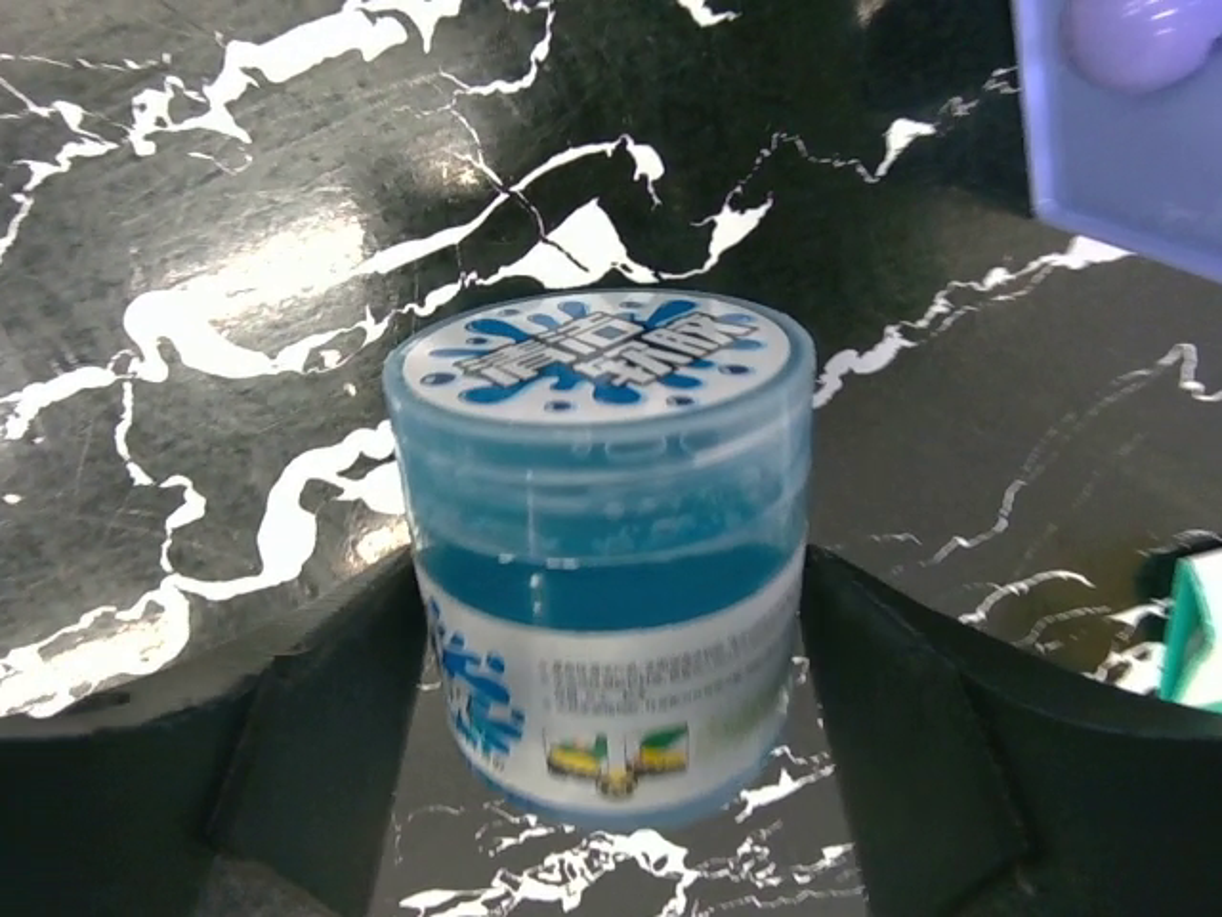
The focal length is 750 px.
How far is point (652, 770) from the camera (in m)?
0.110
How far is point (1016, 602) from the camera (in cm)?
18.8
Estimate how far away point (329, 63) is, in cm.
12.2
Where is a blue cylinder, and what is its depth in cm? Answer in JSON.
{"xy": [604, 444], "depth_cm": 8.9}
